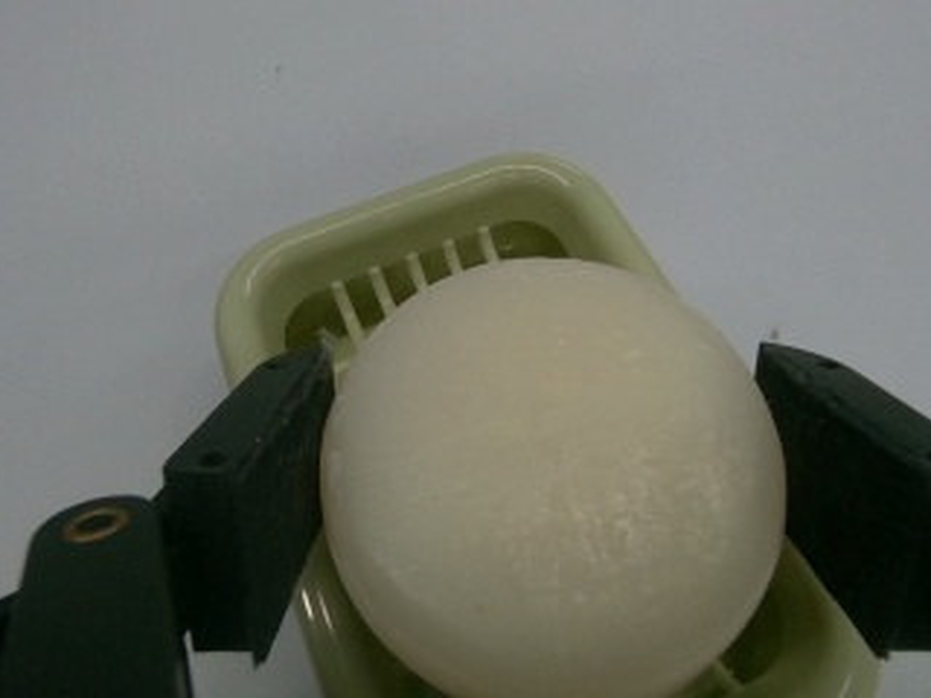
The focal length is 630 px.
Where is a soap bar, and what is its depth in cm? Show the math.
Position in the image: (557, 472)
Opposite edges: (324, 478), (784, 478)
Size in the image = 784 - 324 = 460 px
Real size ≈ 5.8 cm
Distance = focal length × real size / size in the image = 630 × 5.8 / 460 = 7.9 cm
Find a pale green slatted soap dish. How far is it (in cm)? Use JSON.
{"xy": [330, 274], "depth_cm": 13.5}
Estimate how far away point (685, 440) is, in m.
0.076
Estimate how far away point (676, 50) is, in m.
0.196
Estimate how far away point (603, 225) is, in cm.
13.0
